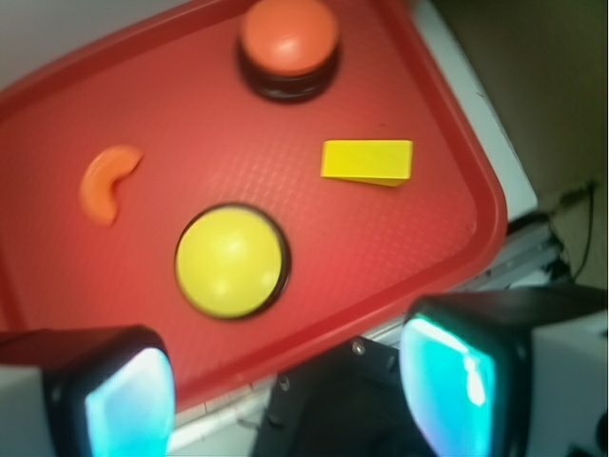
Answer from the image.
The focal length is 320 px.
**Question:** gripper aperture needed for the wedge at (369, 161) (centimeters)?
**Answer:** roughly 3 centimeters

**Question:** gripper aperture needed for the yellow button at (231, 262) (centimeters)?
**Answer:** roughly 8 centimeters

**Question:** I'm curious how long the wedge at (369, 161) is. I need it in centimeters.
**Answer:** roughly 7 centimeters

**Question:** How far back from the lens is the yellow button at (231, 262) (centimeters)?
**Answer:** roughly 21 centimeters

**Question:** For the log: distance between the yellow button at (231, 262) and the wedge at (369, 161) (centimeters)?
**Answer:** roughly 13 centimeters

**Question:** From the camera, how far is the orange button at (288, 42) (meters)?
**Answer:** roughly 0.23 meters

